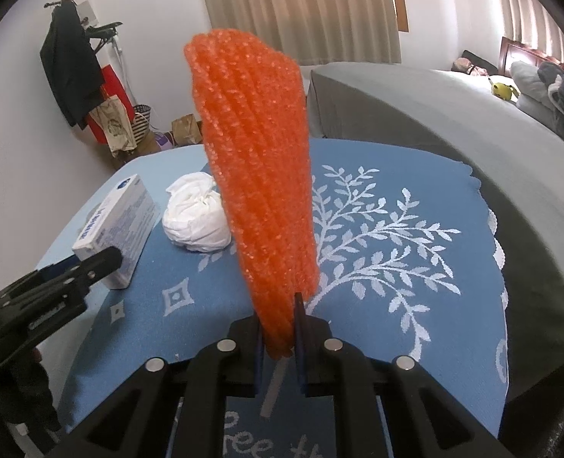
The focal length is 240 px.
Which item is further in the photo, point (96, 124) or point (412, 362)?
point (96, 124)

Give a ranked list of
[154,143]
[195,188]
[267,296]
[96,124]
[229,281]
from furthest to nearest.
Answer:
[154,143] → [96,124] → [195,188] → [229,281] → [267,296]

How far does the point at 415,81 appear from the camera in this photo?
0.751 meters

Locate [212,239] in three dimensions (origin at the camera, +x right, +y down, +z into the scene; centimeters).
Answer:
(-5.2, 0.8, 16.9)

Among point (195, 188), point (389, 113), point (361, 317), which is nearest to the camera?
point (361, 317)

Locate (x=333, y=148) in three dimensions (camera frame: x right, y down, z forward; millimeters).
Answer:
(60, -95, 262)

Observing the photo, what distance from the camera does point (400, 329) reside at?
0.370 feet

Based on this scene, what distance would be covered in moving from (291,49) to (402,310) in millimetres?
1984

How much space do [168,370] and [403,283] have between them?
0.447ft

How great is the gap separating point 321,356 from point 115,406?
0.068 metres

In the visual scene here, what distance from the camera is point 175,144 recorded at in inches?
72.46

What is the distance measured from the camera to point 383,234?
0.535 feet

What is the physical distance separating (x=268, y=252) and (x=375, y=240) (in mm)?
110

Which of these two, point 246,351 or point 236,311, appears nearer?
point 246,351

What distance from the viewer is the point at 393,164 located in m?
0.226

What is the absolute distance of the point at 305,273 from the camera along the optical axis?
11.7cm

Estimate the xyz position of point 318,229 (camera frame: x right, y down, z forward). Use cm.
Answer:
(2.7, 0.0, 17.8)

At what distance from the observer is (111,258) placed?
0.141 m

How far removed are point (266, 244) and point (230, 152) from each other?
0.031 meters

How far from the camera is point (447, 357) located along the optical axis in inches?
3.65

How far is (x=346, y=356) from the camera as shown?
2.58 inches

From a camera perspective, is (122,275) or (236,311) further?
(122,275)

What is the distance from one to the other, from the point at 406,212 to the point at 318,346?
5.72 inches
